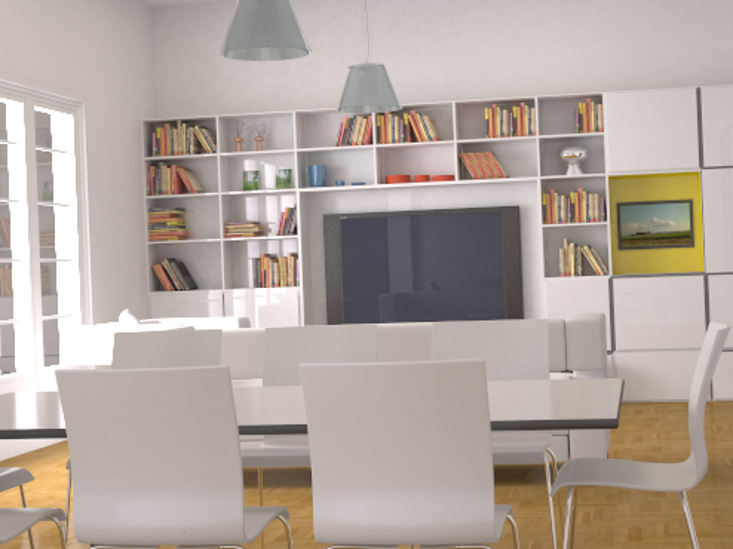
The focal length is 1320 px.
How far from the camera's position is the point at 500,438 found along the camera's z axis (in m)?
5.21

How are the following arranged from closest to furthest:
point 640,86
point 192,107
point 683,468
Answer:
point 683,468 → point 640,86 → point 192,107

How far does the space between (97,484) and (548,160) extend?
7731 millimetres

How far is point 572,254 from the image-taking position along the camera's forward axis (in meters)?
10.5

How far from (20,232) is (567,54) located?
4.65 metres

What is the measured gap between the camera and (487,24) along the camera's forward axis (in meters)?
11.0

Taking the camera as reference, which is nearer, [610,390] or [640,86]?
[610,390]

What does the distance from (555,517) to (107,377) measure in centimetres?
306

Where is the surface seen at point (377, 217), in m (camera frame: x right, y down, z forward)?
(0.10, -0.48, 11.01)

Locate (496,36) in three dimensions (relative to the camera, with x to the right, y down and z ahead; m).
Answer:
(1.09, -1.99, 10.95)

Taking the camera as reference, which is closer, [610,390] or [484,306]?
[610,390]

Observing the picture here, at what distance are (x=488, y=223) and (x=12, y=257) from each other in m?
3.87

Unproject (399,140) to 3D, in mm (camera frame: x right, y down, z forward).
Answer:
(276, -1103, 10784)

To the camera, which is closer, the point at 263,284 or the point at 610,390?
the point at 610,390

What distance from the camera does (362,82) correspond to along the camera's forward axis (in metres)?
8.95

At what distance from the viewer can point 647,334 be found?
10.3m

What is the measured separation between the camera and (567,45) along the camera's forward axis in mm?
10826

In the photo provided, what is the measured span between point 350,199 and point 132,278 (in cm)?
192

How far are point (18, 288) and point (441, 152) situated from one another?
373cm

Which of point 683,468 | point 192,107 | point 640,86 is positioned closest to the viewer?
point 683,468

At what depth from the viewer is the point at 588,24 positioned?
10792 mm

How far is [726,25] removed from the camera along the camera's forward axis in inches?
416

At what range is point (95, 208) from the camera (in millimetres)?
10222
